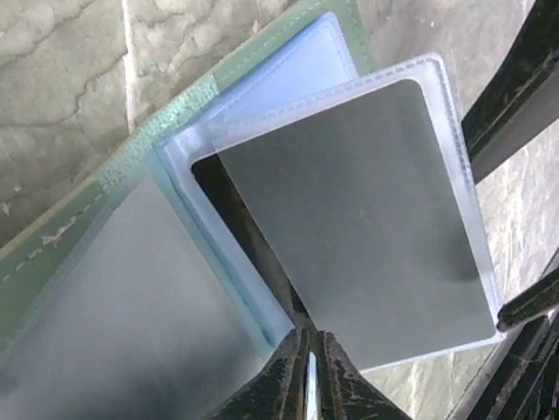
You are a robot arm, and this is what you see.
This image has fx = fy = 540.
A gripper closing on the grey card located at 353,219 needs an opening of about 5.1 centimetres.
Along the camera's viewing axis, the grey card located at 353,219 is 12.9 centimetres out.
